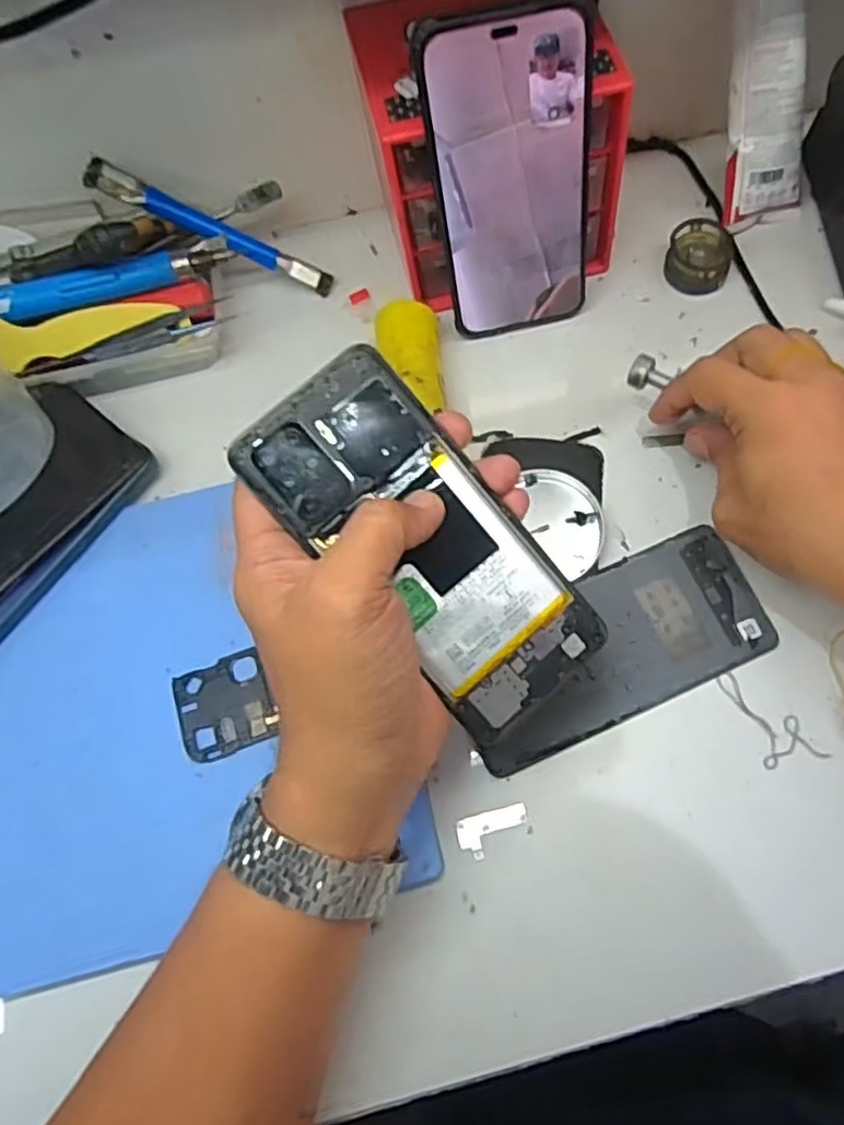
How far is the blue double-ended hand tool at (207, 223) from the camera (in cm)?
42.2
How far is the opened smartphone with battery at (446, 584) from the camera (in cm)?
28.7
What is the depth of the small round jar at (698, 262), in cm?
43.6
